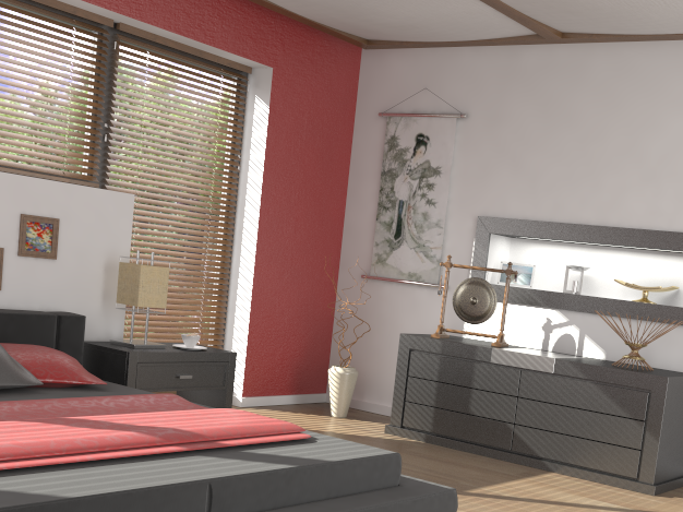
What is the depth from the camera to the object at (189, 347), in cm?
519.3
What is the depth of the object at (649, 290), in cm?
564.4
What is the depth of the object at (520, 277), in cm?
608.3
